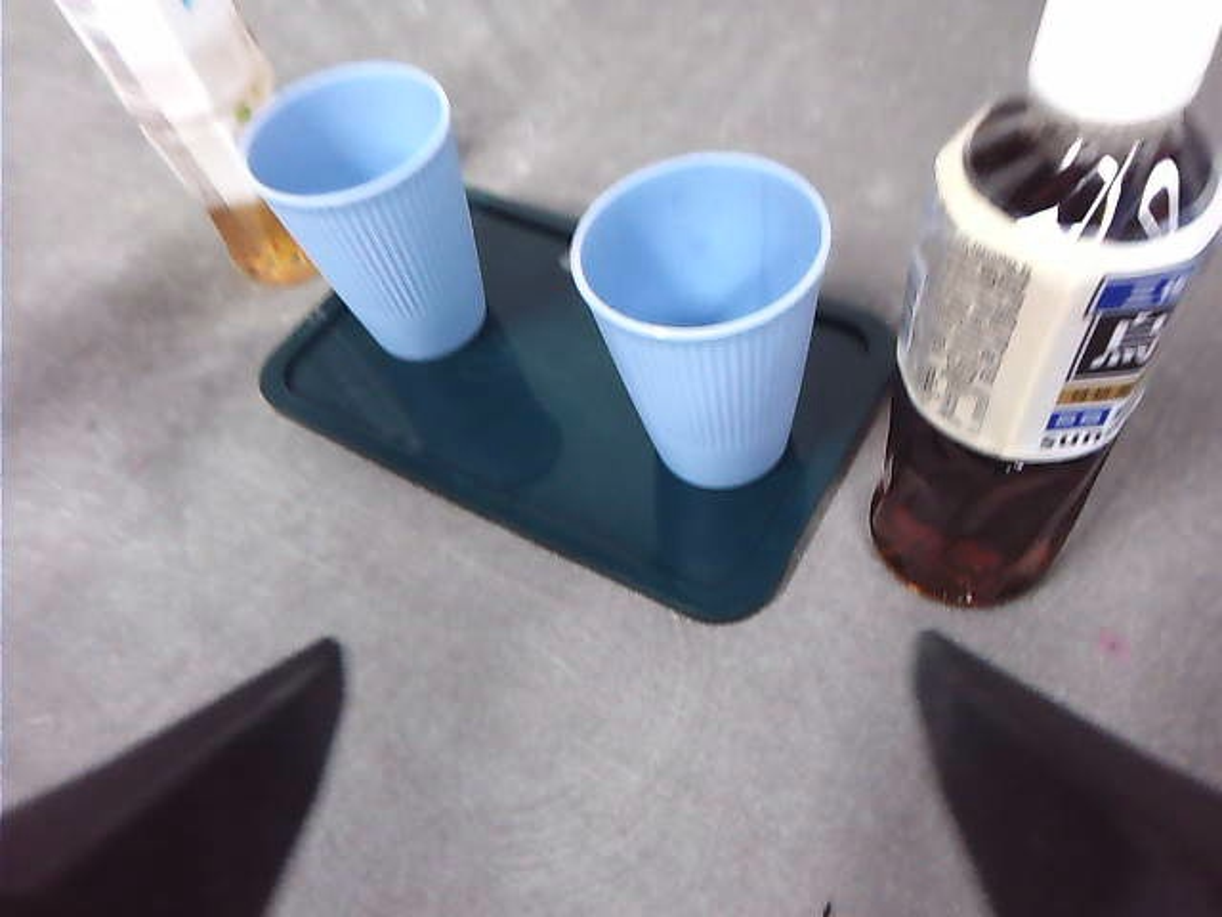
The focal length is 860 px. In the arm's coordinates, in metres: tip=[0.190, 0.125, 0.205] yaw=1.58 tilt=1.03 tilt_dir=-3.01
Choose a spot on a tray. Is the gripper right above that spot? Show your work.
Tray: at (520, 425)
Spot straight below the gripper: (740, 906)
Offset right in the picture ≈ -0.080 m
Offset up in the picture ≈ 0.185 m
Picture right, in the arm's axes = (cos(yaw), sin(yaw)) = (cos(1.58), sin(1.58)) = (-0.009, 1.000)
Picture up, in the arm's axes = (-sin(yaw), cos(yaw)) = (-1.000, -0.009)
Move = offset right × picture right + offset up × picture up = -0.080 × (-0.009, 1.000) + 0.185 × (-1.000, -0.009) = (-0.184, -0.082) m
New position = tip + move = (0.190, 0.125) + (-0.184, -0.082) = (0.006, 0.043) m
Distance to move = √((-0.184)² + (-0.082)²) = 0.201 m
Lined up (within 0.02 m)? 0.201 ≥ 0.02, so no
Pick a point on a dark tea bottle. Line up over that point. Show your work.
Dark tea bottle: at (1075, 211)
Spot straight below the gripper: (740, 906)
Offset right in the picture ≈ 0.088 m
Offset up in the picture ≈ 0.093 m
Picture right, in the arm's axes = (cos(yaw), sin(yaw)) = (cos(1.58), sin(1.58)) = (-0.009, 1.000)
Picture up, in the arm's axes = (-sin(yaw), cos(yaw)) = (-1.000, -0.009)
Move = offset right × picture right + offset up × picture up = 0.088 × (-0.009, 1.000) + 0.093 × (-1.000, -0.009) = (-0.094, 0.087) m
New position = tip + move = (0.190, 0.125) + (-0.094, 0.087) = (0.096, 0.212) m
Distance to move = √((-0.094)² + 0.087²) = 0.128 m
Already lined up (within 0.02 m)? 0.128 ≥ 0.02, so no
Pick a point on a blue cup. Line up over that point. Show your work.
Blue cup: at (350, 151)
Spot straight below the gripper: (740, 906)
Offset right in the picture ≈ -0.137 m
Offset up in the picture ≈ 0.275 m
Picture right, in the arm's axes = (cos(yaw), sin(yaw)) = (cos(1.58), sin(1.58)) = (-0.009, 1.000)
Picture up, in the arm's axes = (-sin(yaw), cos(yaw)) = (-1.000, -0.009)
Move = offset right × picture right + offset up × picture up = -0.137 × (-0.009, 1.000) + 0.275 × (-1.000, -0.009) = (-0.274, -0.139) m
New position = tip + move = (0.190, 0.125) + (-0.274, -0.139) = (-0.084, -0.014) m
Distance to move = √((-0.274)² + (-0.139)²) = 0.307 m
Already lined up (within 0.02 m)? 0.307 ≥ 0.02, so no
